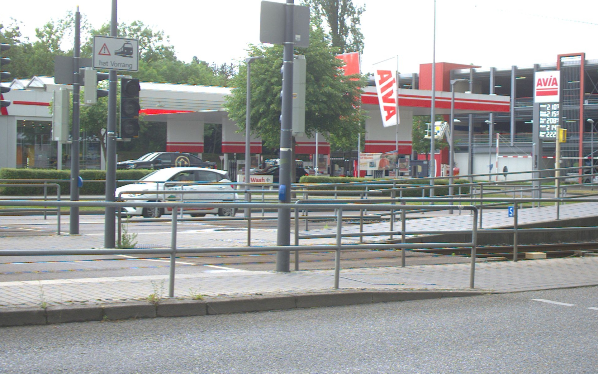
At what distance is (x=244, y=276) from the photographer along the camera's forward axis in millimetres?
12339

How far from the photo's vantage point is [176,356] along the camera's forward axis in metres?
8.15

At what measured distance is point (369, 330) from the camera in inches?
374

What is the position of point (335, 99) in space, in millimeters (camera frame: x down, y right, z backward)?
(-3287, 1508, -42026)

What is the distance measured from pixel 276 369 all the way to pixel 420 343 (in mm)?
1783

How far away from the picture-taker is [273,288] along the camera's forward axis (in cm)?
1132

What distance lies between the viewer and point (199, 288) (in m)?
11.1

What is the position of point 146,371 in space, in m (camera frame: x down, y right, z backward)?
(1.31, -1.05, -7.46)

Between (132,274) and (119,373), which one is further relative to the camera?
(132,274)

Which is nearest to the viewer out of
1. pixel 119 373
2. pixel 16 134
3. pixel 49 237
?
pixel 119 373

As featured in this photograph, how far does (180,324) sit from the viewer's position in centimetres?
942

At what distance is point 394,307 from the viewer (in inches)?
429

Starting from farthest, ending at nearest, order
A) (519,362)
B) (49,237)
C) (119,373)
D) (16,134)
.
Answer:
(16,134)
(49,237)
(519,362)
(119,373)

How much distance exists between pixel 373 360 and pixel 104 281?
4378 millimetres

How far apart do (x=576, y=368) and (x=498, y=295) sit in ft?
12.9

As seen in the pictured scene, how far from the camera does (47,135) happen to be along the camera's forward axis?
200 feet

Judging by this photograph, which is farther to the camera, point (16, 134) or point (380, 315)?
point (16, 134)

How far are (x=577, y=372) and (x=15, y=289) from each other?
5583mm

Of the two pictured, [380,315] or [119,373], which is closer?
[119,373]

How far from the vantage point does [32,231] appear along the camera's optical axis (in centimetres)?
2046

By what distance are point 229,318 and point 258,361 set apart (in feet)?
6.18

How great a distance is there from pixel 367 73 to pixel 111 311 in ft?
151

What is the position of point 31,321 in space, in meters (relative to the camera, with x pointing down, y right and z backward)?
(1.15, -2.22, -8.92)
